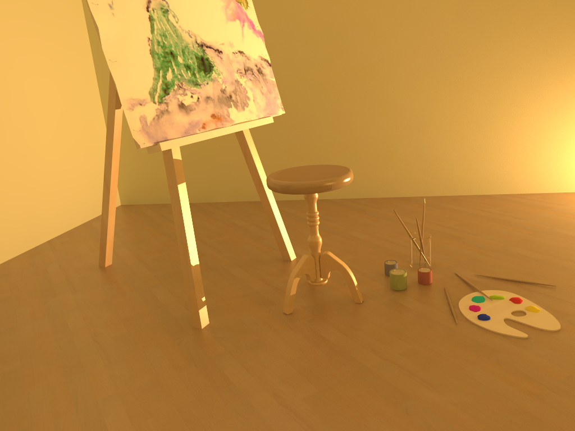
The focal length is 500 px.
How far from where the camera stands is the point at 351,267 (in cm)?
243

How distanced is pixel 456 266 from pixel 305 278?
27.9 inches

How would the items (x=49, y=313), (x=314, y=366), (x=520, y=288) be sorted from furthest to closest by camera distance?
(x=49, y=313), (x=520, y=288), (x=314, y=366)

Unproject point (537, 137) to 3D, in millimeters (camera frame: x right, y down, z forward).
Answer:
(1643, -514, 3270)

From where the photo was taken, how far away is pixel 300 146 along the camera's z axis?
3.68 meters

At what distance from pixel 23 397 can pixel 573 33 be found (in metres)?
3.43

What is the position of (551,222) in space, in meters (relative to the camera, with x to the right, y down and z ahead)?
(1.48, 0.04, 2.78)

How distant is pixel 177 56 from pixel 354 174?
76.2 inches

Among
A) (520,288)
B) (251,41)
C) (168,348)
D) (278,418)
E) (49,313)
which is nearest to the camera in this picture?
(278,418)

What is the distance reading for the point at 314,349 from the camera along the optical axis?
1.75 meters

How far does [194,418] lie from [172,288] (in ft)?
3.32

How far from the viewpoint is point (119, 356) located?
1.83m

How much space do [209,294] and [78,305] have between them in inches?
24.0

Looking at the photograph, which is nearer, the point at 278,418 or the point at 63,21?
the point at 278,418

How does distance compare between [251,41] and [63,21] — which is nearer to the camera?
[251,41]

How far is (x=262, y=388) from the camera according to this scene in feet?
5.12

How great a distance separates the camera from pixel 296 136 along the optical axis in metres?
3.66

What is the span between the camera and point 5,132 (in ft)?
9.99

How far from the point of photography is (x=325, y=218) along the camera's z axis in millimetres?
3275

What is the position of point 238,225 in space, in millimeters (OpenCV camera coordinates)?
(-326, 65, 3301)

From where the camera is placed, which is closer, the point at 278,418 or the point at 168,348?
the point at 278,418

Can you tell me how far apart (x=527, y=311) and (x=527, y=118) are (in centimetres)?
184

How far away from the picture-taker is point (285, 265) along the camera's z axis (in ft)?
8.31
